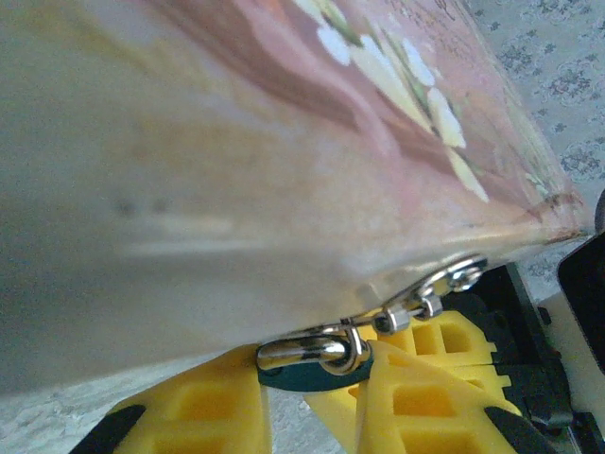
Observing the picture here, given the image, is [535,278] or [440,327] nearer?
[440,327]

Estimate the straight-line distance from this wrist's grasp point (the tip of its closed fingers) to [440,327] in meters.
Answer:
0.04

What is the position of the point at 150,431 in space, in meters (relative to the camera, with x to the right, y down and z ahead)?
(-0.023, 0.031, 0.056)

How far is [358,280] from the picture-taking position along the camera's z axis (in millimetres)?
63

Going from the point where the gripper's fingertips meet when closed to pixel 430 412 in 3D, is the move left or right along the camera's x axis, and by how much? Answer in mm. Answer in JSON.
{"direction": "right", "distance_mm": 22}

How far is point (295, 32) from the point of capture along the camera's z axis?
6.4 centimetres

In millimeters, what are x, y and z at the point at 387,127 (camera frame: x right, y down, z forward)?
(17, -19, 71)

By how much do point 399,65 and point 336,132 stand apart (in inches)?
1.35

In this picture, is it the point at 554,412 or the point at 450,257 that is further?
the point at 554,412

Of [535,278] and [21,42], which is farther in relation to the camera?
[535,278]

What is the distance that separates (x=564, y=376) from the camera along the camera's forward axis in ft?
0.41

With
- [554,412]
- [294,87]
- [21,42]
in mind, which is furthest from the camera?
[554,412]

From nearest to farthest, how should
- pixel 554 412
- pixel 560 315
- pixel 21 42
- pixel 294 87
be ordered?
pixel 21 42
pixel 294 87
pixel 554 412
pixel 560 315

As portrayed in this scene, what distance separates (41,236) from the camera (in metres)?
0.04

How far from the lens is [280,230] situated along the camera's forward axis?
0.172ft

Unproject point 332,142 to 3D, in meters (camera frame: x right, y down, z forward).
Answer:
(0.005, -0.014, 0.061)

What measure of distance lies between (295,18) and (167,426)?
7.2 centimetres

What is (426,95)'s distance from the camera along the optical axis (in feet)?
0.28

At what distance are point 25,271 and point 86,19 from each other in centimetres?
2.9

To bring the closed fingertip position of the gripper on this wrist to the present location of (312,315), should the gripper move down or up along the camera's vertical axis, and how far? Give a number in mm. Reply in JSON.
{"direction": "up", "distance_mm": 19}

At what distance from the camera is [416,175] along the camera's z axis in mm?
72

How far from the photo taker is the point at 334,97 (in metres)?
0.06

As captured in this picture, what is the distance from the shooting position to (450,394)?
0.07m

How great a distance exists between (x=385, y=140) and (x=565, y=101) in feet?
1.99

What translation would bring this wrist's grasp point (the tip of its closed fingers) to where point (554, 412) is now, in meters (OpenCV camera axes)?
(0.075, 0.022, 0.018)

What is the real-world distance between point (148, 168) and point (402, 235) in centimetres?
4.1
